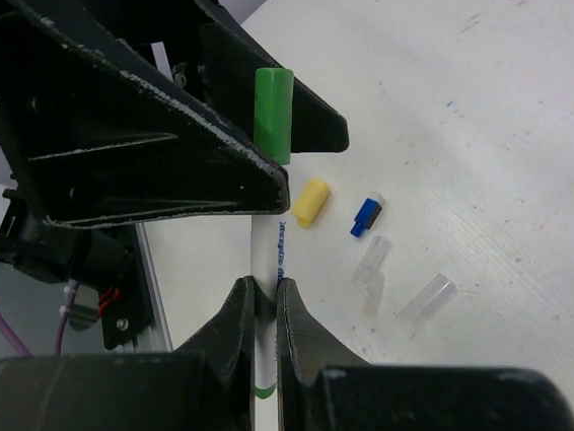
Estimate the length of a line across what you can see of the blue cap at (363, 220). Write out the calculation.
Real size ≈ 3.6 cm
Edge pixels: (354, 236), (376, 199)
Size in the image = √((376 - 354)² + (236 - 199)²) = 43 px
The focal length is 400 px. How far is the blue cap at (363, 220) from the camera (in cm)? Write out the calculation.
Distance from the camera = focal length · real size / size in the image = 400 · 3.6 / 43 = 33.5 cm
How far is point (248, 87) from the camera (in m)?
0.155
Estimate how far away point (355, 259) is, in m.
0.334
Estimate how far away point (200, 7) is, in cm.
14.8
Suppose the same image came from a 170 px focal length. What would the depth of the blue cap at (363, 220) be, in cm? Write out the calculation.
Distance from the camera = focal length · real size / size in the image = 170 · 3.6 / 43 = 14.2 cm
